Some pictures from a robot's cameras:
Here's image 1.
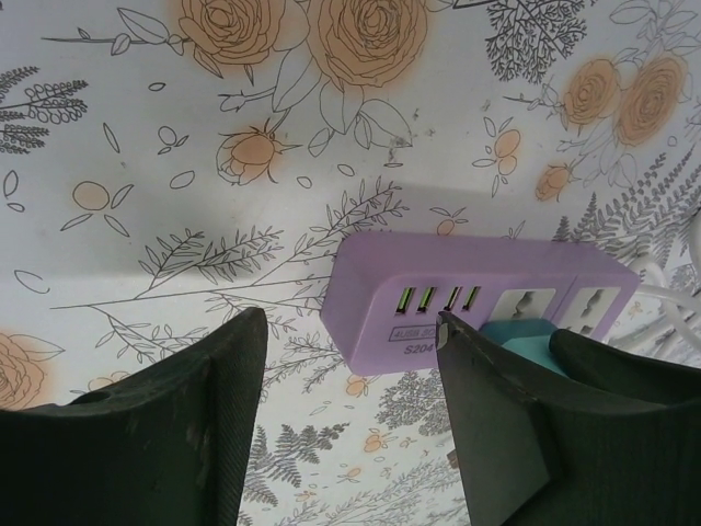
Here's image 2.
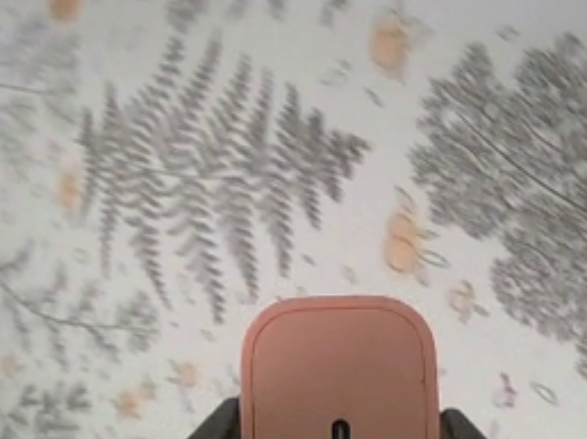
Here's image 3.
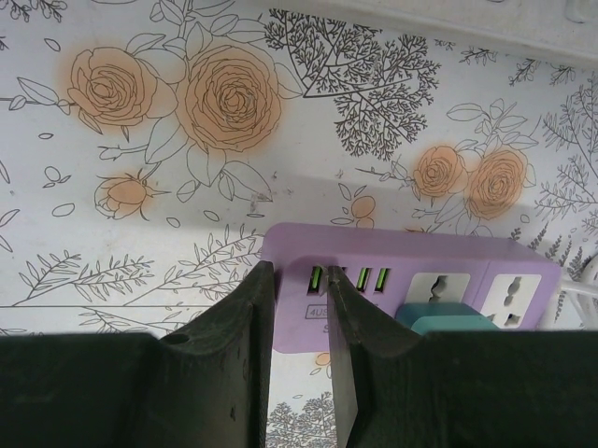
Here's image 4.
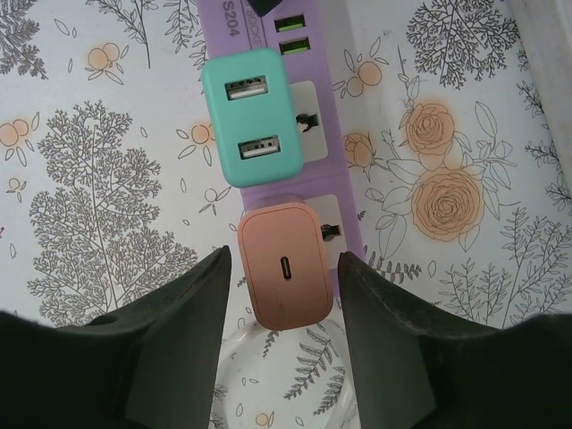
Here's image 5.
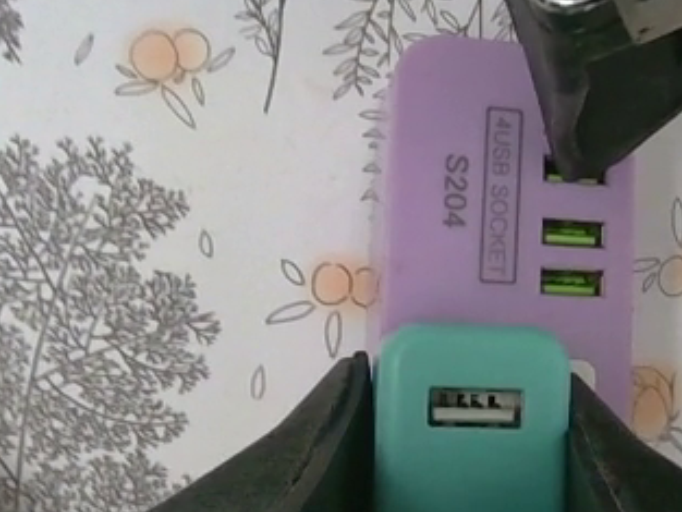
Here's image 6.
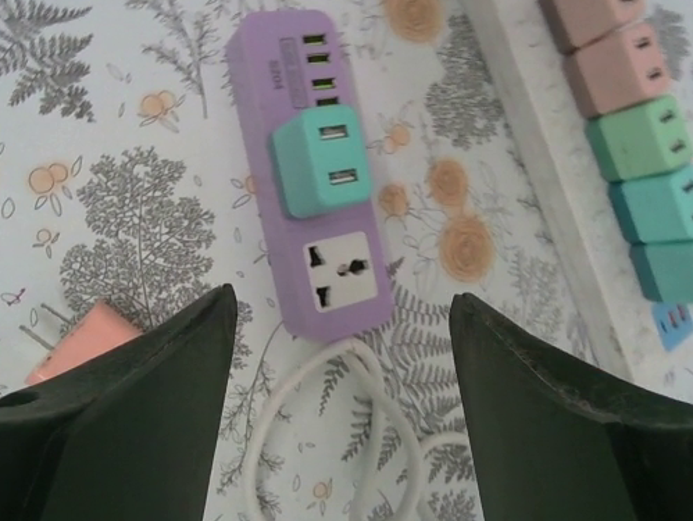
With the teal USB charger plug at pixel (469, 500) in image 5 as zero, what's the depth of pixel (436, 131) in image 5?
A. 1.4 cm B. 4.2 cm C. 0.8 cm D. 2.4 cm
B

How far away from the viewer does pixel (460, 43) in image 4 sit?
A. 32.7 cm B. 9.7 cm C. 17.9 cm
C

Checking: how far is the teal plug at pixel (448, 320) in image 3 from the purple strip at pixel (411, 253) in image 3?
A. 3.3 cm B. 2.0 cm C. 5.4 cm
A

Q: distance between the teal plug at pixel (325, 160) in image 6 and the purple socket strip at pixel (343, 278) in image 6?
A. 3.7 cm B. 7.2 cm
B

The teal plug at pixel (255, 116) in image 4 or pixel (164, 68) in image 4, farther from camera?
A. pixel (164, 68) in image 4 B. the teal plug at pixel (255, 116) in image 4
A

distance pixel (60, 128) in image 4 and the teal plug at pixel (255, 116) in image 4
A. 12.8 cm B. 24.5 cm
A

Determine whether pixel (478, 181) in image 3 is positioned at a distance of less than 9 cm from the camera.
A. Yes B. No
B

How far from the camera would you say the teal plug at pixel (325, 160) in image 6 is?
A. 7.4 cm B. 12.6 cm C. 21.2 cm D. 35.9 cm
C

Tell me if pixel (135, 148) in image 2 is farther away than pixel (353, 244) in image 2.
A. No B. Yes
B

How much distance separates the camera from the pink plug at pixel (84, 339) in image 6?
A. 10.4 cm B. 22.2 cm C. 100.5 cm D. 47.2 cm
B

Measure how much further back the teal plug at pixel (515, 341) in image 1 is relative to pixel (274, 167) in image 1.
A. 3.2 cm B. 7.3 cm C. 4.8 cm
A

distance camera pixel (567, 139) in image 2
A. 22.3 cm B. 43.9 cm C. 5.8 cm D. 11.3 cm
A

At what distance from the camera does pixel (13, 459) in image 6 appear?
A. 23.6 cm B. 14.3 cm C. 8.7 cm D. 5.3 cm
D

